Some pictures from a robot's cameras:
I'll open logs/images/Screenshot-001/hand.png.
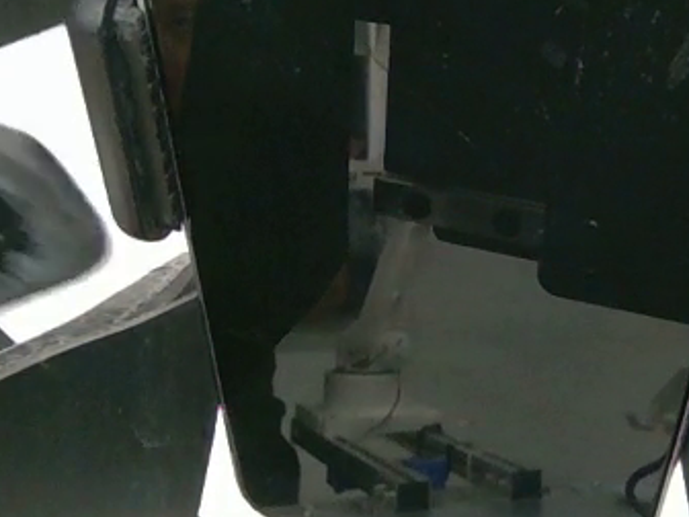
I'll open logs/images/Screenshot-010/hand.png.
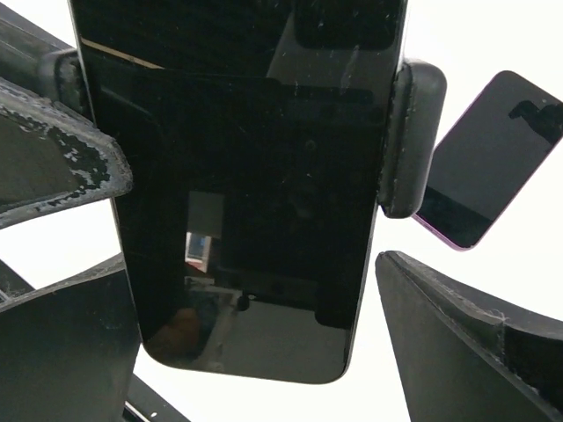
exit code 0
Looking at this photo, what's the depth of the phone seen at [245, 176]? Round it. around 0.09m
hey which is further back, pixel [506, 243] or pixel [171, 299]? pixel [506, 243]
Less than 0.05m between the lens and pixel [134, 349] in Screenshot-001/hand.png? no
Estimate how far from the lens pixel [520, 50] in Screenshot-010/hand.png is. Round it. around 0.33m
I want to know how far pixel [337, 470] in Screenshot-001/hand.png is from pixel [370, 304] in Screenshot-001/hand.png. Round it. around 0.03m
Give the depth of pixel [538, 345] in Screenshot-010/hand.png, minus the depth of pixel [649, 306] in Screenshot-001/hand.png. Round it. -0.04m
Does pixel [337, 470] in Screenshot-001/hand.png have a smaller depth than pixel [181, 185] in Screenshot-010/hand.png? no
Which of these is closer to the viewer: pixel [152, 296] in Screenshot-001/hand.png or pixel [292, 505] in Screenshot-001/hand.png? pixel [152, 296] in Screenshot-001/hand.png
